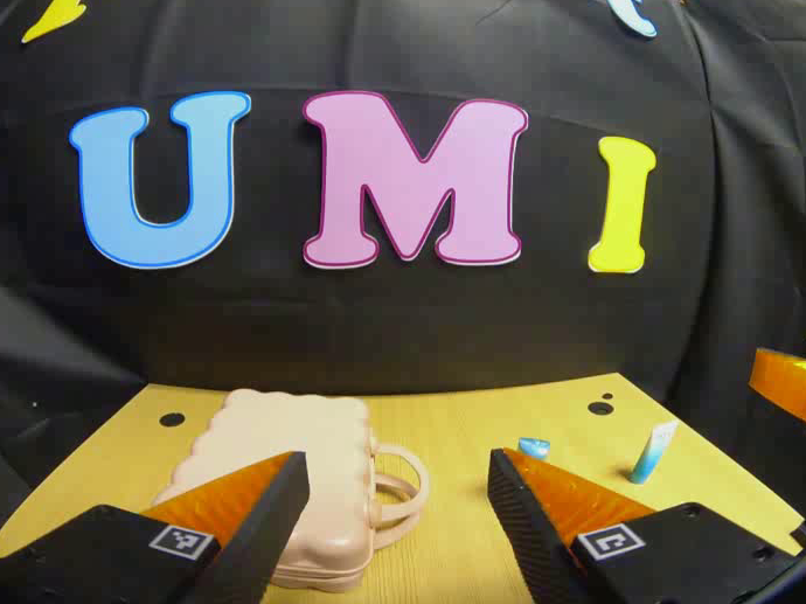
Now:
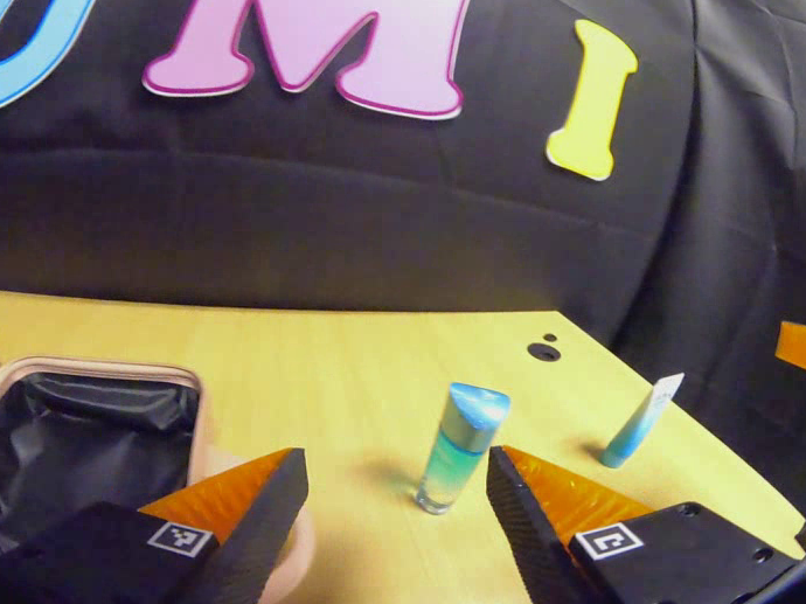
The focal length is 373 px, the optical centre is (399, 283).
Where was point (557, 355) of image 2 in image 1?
[611, 409]
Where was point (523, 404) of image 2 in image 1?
[579, 448]
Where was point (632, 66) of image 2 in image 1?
[652, 162]
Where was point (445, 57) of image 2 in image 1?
[505, 215]
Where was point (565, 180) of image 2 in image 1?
[608, 278]
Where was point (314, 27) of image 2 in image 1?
[413, 208]
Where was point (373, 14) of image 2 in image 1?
[450, 190]
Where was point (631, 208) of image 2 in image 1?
[665, 284]
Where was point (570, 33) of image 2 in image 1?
[596, 154]
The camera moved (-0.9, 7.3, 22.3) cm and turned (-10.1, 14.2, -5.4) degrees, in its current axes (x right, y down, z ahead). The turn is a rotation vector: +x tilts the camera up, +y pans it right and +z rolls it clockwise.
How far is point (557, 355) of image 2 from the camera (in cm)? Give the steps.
In image 1: (611, 409)
Lens distortion: too large to triangulate
Depth ≈ 52.9 cm
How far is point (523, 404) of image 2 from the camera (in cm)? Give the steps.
In image 1: (579, 448)
Lens distortion: too large to triangulate
Depth ≈ 41.2 cm
